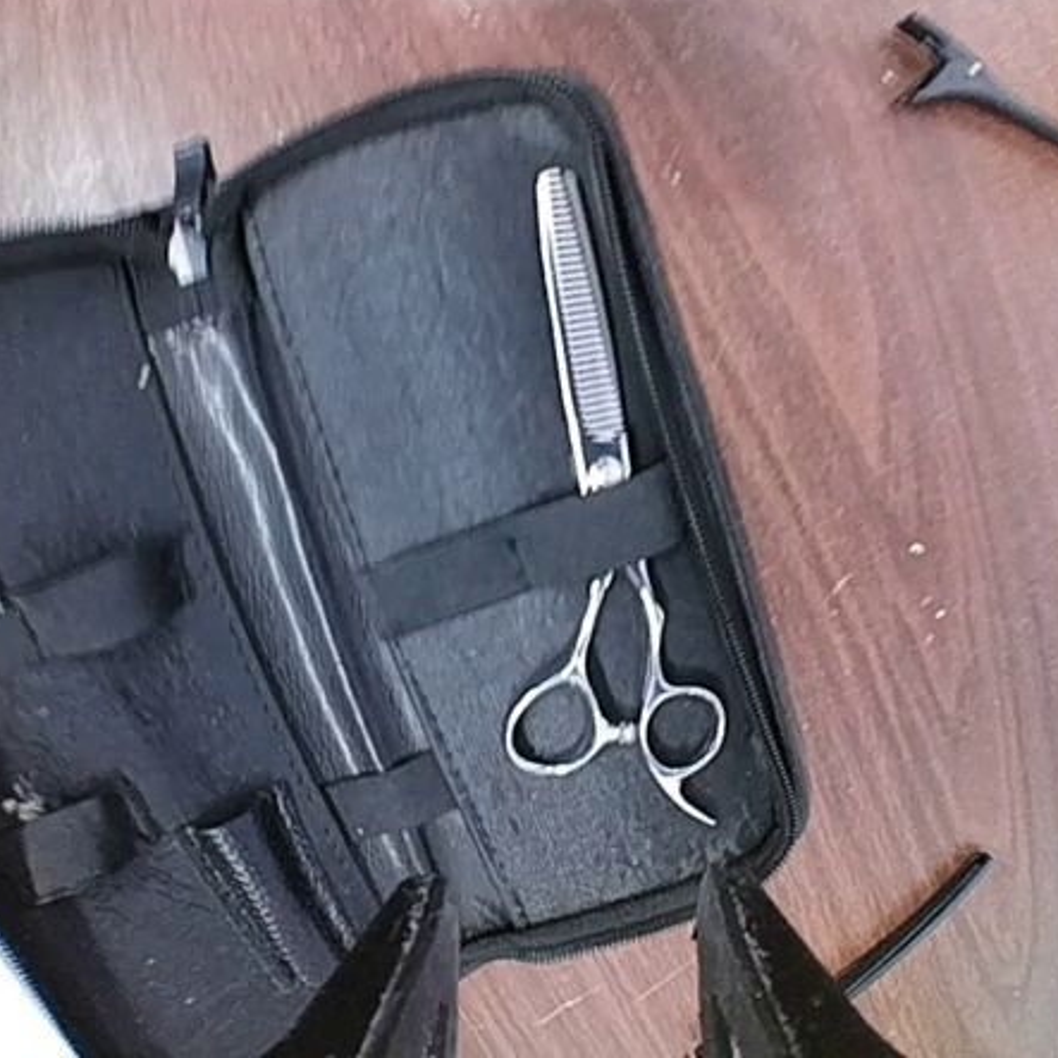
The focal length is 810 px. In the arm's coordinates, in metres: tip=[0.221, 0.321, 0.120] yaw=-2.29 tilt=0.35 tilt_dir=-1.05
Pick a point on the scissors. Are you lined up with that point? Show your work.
Scissors: at (579, 306)
Where the gripper would land: (528, 671)
Offset right in the picture ≈ 0.013 m
Offset up in the picture ≈ 0.085 m
Picture right, in the arm's axes = (cos(yaw), sin(yaw)) = (cos(-2.29), sin(-2.29)) = (-0.659, -0.752)
Picture up, in the arm's axes = (-sin(yaw), cos(yaw)) = (0.752, -0.659)
Move = offset right · picture right + offset up · picture up = 0.013 · (-0.659, -0.752) + 0.085 · (0.752, -0.659) = (0.055, -0.066) m
Goal = tip + move = (0.221, 0.321) + (0.055, -0.066) = (0.276, 0.255) m
Length of the move = √(0.055² + (-0.066)²) = 0.086 m
Lined up (within 0.02 m)? 0.086 ≥ 0.02, so no
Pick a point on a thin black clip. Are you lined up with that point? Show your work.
Thin black clip: at (961, 77)
Where the gripper would land: (528, 671)
Offset right in the picture ≈ 0.117 m
Offset up in the picture ≈ 0.152 m
Picture right, in the arm's axes = (cos(yaw), sin(yaw)) = (cos(-2.29), sin(-2.29)) = (-0.659, -0.752)
Picture up, in the arm's axes = (-sin(yaw), cos(yaw)) = (0.752, -0.659)
Move = offset right · picture right + offset up · picture up = 0.117 · (-0.659, -0.752) + 0.152 · (0.752, -0.659) = (0.037, -0.188) m
Goal = tip + move = (0.221, 0.321) + (0.037, -0.188) = (0.258, 0.133) m
Length of the move = √(0.037² + (-0.188)²) = 0.192 m
Lined up (within 0.02 m)? 0.192 ≥ 0.02, so no
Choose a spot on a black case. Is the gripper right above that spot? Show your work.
Black case: at (206, 562)
Where the gripper would land: (528, 671)
Offset right in the picture ≈ -0.074 m
Offset up in the picture ≈ 0.030 m
Picture right, in the arm's axes = (cos(yaw), sin(yaw)) = (cos(-2.29), sin(-2.29)) = (-0.659, -0.752)
Picture up, in the arm's axes = (-sin(yaw), cos(yaw)) = (0.752, -0.659)
Move = offset right · picture right + offset up · picture up = -0.074 · (-0.659, -0.752) + 0.030 · (0.752, -0.659) = (0.071, 0.036) m
Goal = tip + move = (0.221, 0.321) + (0.071, 0.036) = (0.292, 0.357) m
Length of the move = √(0.071² + 0.036²) = 0.080 m
Lined up (within 0.02 m)? 0.080 ≥ 0.02, so no
